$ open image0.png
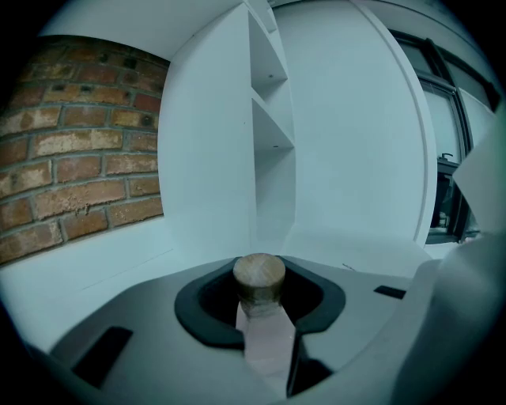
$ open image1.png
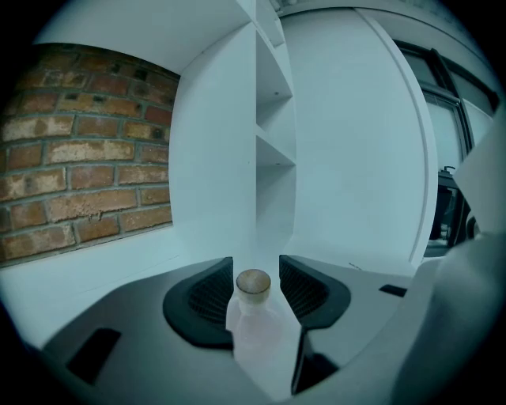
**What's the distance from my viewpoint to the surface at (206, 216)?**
18.4 cm.

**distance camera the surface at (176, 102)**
20.5 cm.

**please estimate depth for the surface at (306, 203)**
37.8 cm.

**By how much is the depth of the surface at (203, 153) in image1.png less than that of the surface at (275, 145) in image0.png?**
13.8 cm.

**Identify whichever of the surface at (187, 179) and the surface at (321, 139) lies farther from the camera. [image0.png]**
The surface at (321, 139).

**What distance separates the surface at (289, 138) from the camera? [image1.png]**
35.0 cm.

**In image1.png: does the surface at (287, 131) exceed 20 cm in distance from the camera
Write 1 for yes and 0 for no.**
1

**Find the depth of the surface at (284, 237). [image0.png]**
28.7 cm.

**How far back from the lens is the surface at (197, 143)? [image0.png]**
13.9 cm.

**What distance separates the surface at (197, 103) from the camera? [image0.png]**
12.9 cm.

